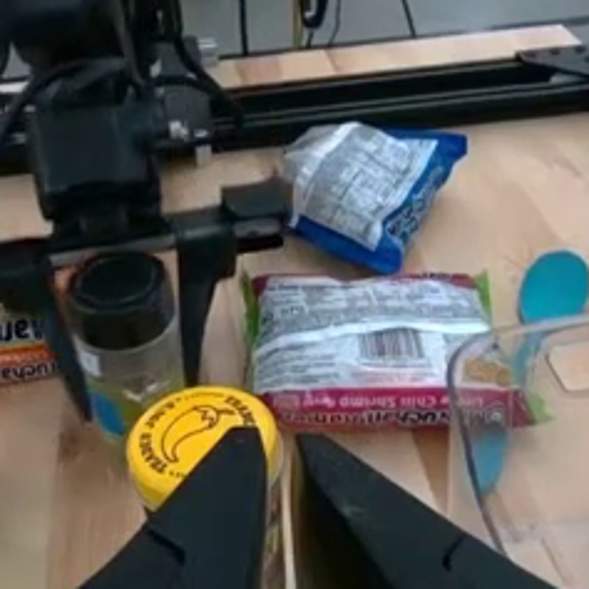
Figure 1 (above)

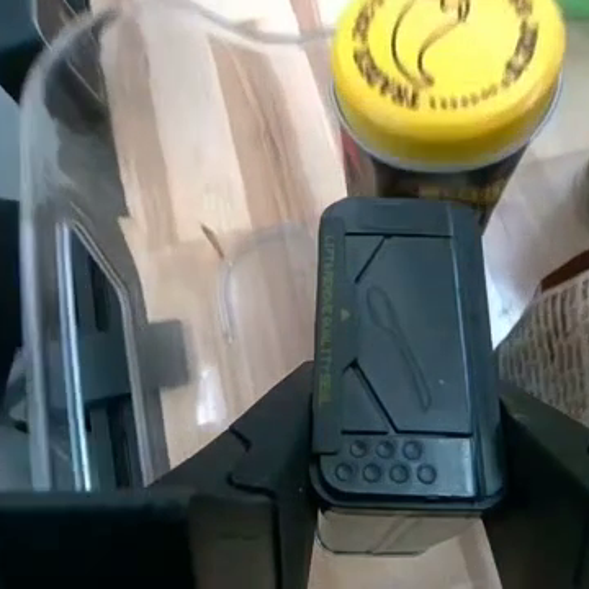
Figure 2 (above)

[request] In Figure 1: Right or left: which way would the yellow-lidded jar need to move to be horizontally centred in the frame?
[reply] Right.
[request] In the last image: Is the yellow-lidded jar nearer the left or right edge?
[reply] Right.
